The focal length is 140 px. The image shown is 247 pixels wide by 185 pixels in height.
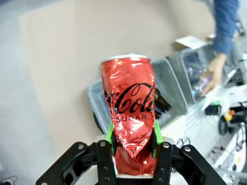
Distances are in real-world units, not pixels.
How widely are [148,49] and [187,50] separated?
0.515 ft

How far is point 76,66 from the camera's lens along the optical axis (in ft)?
1.390

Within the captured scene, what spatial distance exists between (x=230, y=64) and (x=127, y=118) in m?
1.029

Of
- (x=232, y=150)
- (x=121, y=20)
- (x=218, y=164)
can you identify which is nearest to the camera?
(x=121, y=20)

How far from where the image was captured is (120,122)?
0.123 m

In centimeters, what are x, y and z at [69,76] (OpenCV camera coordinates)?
(-16.8, -5.7, 41.4)

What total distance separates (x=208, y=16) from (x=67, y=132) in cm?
111.7

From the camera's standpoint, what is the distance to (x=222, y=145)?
34.88 inches

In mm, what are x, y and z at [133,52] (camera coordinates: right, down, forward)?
(37, -155, 506)

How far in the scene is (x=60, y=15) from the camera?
409 mm

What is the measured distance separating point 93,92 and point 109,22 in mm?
281

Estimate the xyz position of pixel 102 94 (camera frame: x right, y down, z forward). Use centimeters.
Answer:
(-6.6, 0.0, 43.3)

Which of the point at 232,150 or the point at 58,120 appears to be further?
the point at 232,150

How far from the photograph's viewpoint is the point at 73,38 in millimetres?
425

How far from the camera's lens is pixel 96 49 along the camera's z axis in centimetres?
45.3

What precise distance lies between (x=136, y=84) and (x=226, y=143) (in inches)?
47.76

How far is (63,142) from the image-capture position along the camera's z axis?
390 mm

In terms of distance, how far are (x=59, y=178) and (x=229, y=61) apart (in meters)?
1.101

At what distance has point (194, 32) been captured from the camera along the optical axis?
0.672 meters

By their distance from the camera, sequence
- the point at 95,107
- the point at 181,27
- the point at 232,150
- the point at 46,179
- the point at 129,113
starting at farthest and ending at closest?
the point at 232,150 > the point at 181,27 > the point at 95,107 > the point at 129,113 > the point at 46,179

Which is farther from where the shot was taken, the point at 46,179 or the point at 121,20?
the point at 121,20

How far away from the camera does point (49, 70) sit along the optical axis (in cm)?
39.0

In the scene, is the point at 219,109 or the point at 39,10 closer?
the point at 39,10
